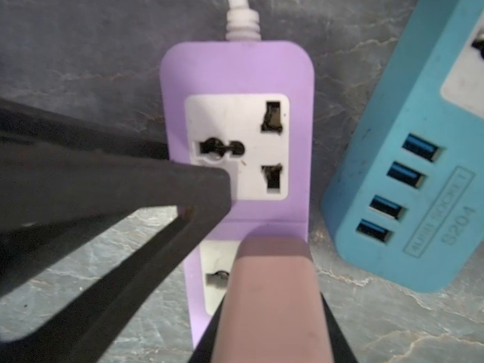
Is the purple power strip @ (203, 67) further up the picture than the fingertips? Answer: Yes
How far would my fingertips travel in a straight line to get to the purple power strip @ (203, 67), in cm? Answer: Approx. 8.6 cm
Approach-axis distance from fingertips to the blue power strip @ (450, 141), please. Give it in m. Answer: Approx. 0.009 m
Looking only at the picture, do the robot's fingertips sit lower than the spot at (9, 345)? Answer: No
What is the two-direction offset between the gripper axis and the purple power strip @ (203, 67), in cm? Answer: Left by 1.9 cm / up by 8.2 cm
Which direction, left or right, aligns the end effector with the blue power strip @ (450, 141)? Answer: Right
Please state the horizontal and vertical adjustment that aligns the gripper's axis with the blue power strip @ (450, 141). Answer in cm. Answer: Right by 5.8 cm / up by 6.2 cm
